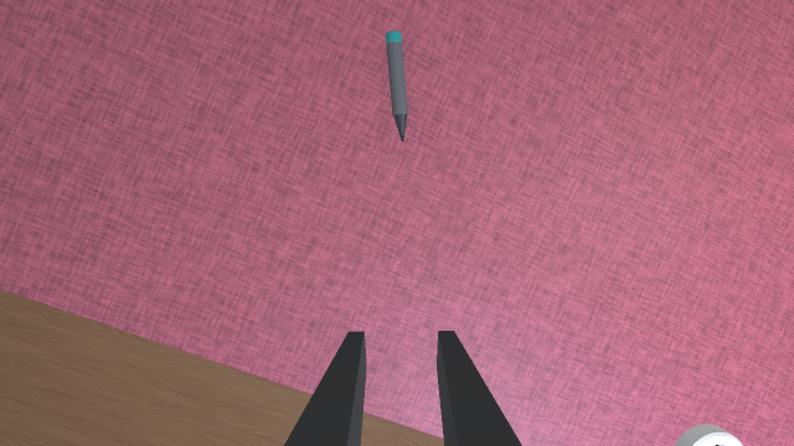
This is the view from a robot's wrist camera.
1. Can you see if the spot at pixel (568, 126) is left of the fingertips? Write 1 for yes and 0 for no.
0
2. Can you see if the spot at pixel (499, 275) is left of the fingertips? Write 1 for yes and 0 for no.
0
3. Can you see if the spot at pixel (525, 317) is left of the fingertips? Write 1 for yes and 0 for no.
0
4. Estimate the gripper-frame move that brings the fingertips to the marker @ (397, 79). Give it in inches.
left 0.1, up 2.1, forward 12.4
